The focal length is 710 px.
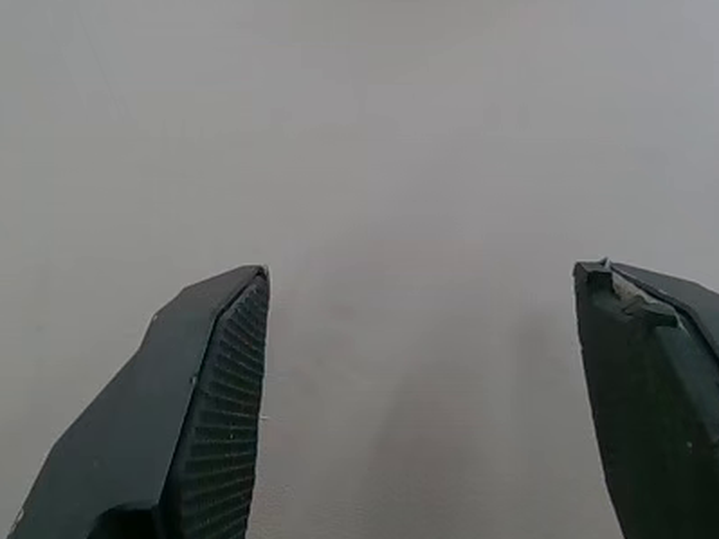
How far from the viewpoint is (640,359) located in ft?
0.255

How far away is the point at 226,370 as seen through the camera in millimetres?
77

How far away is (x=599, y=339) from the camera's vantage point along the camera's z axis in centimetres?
9.2

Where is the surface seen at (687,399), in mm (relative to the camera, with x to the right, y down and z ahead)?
(31, 12, 68)

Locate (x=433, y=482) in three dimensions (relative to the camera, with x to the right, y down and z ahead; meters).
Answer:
(0.011, 0.031, 0.107)

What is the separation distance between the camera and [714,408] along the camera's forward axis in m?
0.065

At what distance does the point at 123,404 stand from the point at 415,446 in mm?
54

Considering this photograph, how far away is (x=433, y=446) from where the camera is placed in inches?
4.32

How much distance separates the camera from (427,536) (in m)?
0.102

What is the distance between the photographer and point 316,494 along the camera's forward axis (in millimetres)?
105

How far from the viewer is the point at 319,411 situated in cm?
11.2

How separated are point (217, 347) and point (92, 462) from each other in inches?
0.67

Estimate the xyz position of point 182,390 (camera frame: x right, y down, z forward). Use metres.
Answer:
(-0.017, 0.011, 0.069)

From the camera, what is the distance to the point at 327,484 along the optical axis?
106 millimetres

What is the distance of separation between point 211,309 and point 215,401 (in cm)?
1.2
